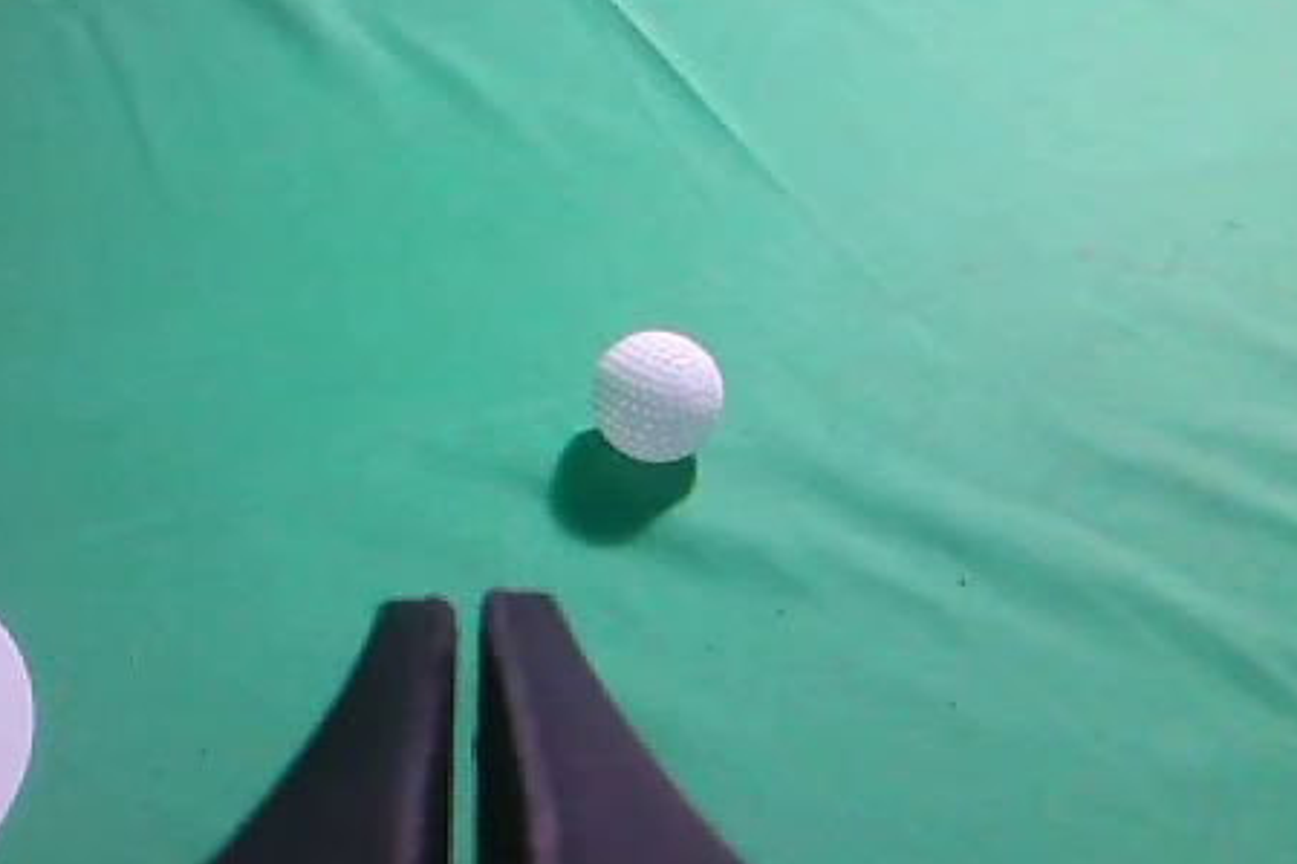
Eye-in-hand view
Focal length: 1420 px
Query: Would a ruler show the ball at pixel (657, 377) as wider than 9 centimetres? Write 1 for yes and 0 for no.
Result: 0
